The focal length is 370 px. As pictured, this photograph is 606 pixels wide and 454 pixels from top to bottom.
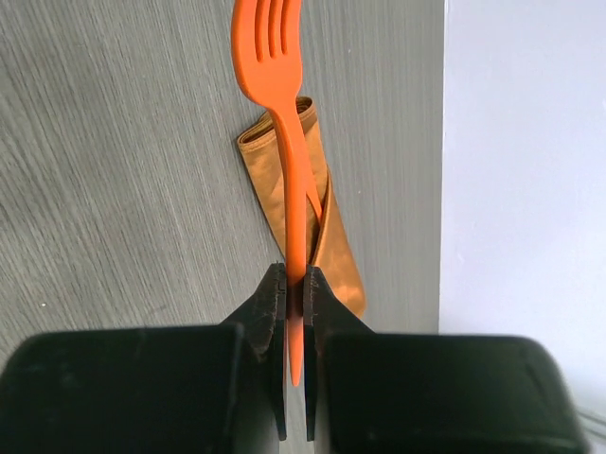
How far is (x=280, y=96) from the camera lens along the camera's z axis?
93 mm

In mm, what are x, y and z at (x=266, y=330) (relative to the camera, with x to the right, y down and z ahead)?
(-8, 22, 80)

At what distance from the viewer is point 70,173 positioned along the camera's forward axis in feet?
0.674

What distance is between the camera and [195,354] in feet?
0.122

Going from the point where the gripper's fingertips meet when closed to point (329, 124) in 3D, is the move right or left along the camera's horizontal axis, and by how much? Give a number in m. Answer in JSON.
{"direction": "right", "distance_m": 0.029}

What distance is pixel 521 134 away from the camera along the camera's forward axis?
540 mm

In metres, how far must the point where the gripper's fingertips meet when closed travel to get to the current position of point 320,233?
0.212

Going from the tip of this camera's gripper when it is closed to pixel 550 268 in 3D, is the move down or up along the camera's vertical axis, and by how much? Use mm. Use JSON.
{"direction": "down", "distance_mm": 48}

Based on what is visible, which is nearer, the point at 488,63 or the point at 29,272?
the point at 29,272

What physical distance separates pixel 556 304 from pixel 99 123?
2.234 feet

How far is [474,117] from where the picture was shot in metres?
0.572

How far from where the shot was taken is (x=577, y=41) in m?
0.462

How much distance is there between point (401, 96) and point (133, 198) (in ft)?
1.231

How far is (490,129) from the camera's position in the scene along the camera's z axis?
22.21 inches

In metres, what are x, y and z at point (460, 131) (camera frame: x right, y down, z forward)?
(0.252, -0.152, 0.594)

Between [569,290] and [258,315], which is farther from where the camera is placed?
[569,290]

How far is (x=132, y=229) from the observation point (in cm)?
23.9

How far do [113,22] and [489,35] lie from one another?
50.7 cm

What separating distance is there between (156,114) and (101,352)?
234mm

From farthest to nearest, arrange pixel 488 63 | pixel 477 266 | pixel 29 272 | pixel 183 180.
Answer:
pixel 477 266, pixel 488 63, pixel 183 180, pixel 29 272

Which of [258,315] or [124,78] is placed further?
[124,78]

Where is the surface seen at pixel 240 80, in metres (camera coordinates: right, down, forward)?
(-0.014, -0.033, 0.083)

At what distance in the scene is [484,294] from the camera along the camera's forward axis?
0.676m

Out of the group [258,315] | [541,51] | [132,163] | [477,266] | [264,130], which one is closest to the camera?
[258,315]

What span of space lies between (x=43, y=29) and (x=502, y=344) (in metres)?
0.240

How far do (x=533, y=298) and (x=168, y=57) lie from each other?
2.137ft

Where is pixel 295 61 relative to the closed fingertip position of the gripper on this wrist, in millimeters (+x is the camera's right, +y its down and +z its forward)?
(1, -61, -54)
